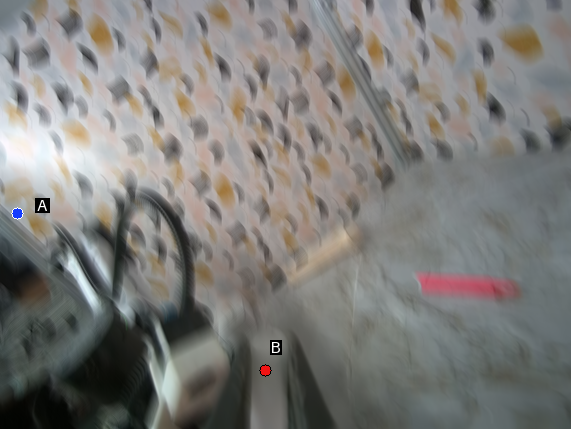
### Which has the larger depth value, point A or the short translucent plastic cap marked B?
Point A is more distant.

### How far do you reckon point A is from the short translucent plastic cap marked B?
~857 mm

